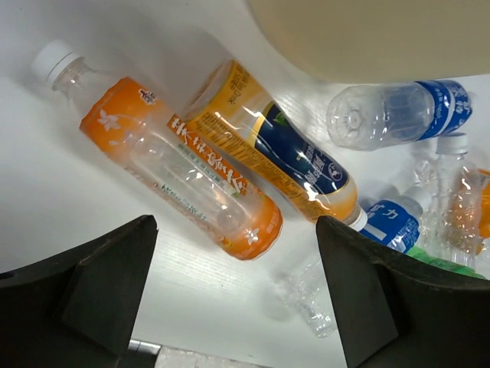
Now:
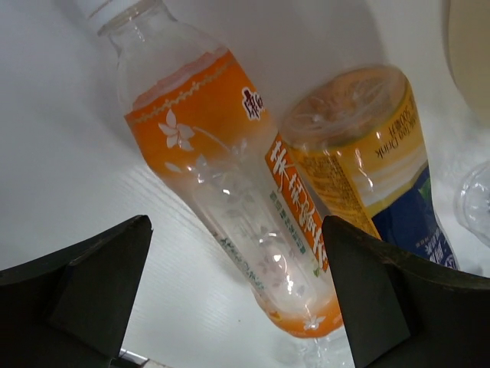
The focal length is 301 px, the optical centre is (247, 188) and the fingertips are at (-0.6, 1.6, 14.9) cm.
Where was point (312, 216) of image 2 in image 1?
[221, 161]
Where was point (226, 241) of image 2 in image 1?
[165, 187]
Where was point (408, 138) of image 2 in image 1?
[246, 88]
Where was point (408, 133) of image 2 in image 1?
[244, 86]
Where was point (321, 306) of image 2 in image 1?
[252, 220]
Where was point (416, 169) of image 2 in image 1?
[264, 107]
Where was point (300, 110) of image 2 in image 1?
[192, 102]
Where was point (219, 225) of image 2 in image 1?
[155, 175]
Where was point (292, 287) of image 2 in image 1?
[225, 210]
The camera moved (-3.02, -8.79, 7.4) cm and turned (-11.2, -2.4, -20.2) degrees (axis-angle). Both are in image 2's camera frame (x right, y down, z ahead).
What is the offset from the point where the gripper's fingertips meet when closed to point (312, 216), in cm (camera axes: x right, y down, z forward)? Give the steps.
In image 1: (221, 161)
Lens distortion: small
Corrected for the turn = (221, 161) rotated by (11.2, 2.4, 20.2) degrees = (255, 96)
Parallax in y = 96 - 216 = -120 px
Pixels from centre = 96 - 188 = -92 px
Depth = (focal length * move down - pixels from centre * move ahead) / parallax = (301 * (-8.79) - (-92) * 7.4) / (-120) = (-2645.79 - (-680.8)) / (-120) = -1964.99 / (-120) = 16.4 cm
Right of the camera = (x - centre x) * depth / focal length = (312 - 247) * 16.4 / 301 = 3.5 cm
Down from the camera = (y - centre y) * depth / focal length = (216 - 188) * 16.4 / 301 = 1.5 cm
From the fingertips = (right, down, depth) - fingertips = (3.5, 1.5, 16.4) - (-0.6, 1.6, 14.9) = (4.1, -0.1, 1.5) cm
If I closed now, would that point be between the fingertips? maybe
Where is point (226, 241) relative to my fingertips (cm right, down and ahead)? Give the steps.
In image 1: (165, 187)
Lens distortion: small
Corrected for the turn = (165, 187) rotated by (11.2, 2.4, 20.2) degrees = (192, 102)
Parallax in y = 102 - 241 = -139 px
Pixels from centre = 102 - 188 = -86 px
Depth = (focal length * move down - pixels from centre * move ahead) / parallax = (301 * (-8.79) - (-86) * 7.4) / (-139) = (-2645.79 - (-636.4)) / (-139) = -2009.39 / (-139) = 14.5 cm
Right of the camera = (x - centre x) * depth / focal length = (226 - 247) * 14.5 / 301 = -1.0 cm
Down from the camera = (y - centre y) * depth / focal length = (241 - 188) * 14.5 / 301 = 2.6 cm
From the fingertips = (right, down, depth) - fingertips = (-1.0, 2.6, 14.5) - (-0.6, 1.6, 14.9) = (-0.4, 1.0, -0.4) cm
If I closed now, would that point be between the fingertips? yes
